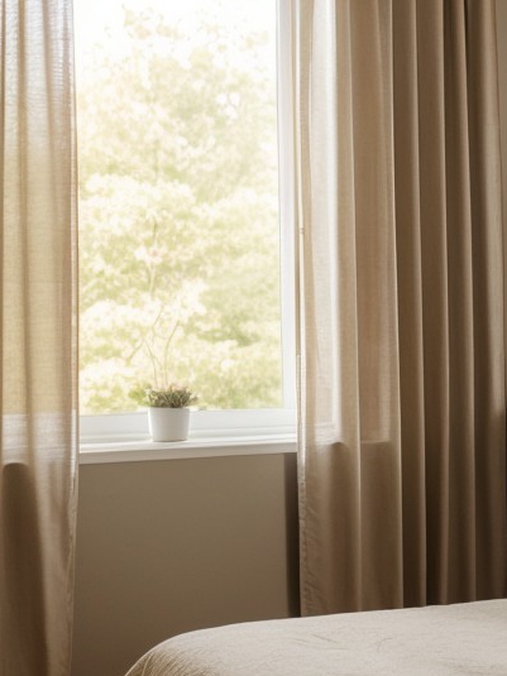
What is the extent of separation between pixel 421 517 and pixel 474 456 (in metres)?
0.28

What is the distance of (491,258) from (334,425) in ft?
2.53

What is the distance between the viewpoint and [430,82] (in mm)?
4029

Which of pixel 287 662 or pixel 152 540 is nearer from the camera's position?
pixel 287 662

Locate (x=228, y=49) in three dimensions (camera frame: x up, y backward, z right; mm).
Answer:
(969, -4084, -84)

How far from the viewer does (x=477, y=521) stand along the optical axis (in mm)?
4175

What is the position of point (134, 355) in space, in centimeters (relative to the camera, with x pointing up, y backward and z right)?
(-6, -401, -39)

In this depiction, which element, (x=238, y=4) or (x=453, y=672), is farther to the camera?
(x=238, y=4)

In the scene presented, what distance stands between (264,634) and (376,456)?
174 centimetres

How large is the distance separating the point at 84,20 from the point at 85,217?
65 centimetres

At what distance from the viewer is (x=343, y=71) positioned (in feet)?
12.8

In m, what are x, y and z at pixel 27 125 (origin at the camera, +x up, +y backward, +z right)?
(0.63, -3.58, -0.67)

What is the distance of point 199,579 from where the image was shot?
13.0 feet

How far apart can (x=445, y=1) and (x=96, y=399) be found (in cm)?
176

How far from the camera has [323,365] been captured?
13.0 feet

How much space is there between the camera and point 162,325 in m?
4.03

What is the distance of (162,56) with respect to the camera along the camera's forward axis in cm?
402

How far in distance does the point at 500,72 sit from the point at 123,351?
5.36 ft

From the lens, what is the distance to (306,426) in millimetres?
3916

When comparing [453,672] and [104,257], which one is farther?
[104,257]

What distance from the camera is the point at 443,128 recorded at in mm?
4042
